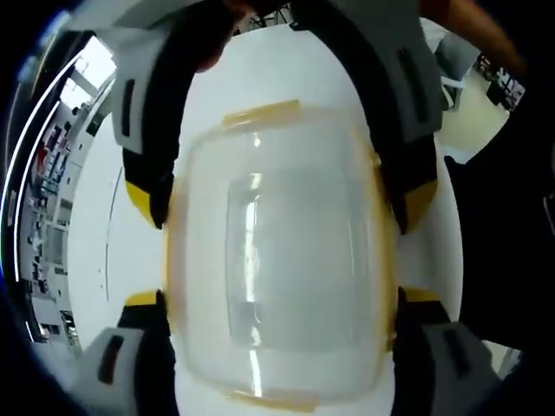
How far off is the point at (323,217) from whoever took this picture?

0.168 m

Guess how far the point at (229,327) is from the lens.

0.156 m

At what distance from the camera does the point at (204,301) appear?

0.170 m

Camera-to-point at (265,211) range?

0.182 m

